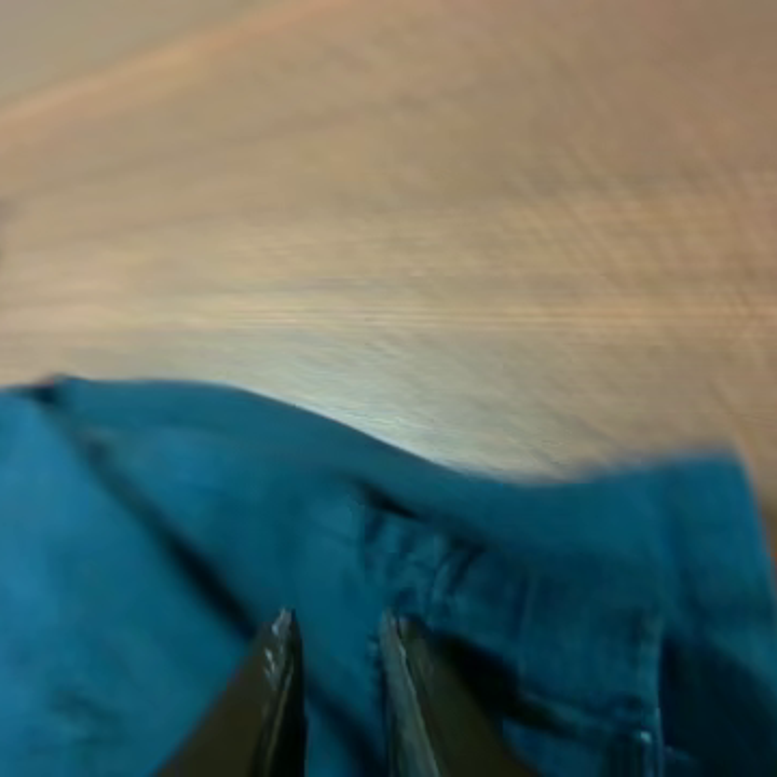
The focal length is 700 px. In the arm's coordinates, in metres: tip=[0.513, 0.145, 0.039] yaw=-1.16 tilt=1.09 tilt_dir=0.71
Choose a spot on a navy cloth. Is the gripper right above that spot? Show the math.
Navy cloth: pixel (128, 514)
Where the gripper would land: (482, 696)
Offset right in the picture ≈ -0.098 m
Offset up in the picture ≈ 0.055 m
Picture right, in the arm's axes = (cos(yaw), sin(yaw)) = (cos(-1.16), sin(-1.16)) = (0.399, -0.917)
Picture up, in the arm's axes = (-sin(yaw), cos(yaw)) = (0.917, 0.399)
Move = offset right × picture right + offset up × picture up = -0.098 × (0.399, -0.917) + 0.055 × (0.917, 0.399) = (0.011, 0.112) m
Goal = tip + move = (0.513, 0.145) + (0.011, 0.112) = (0.524, 0.257) m
Length of the move = √(0.011² + 0.112²) = 0.113 m
Lined up (within 0.02 m)? 0.113 ≥ 0.02, so no
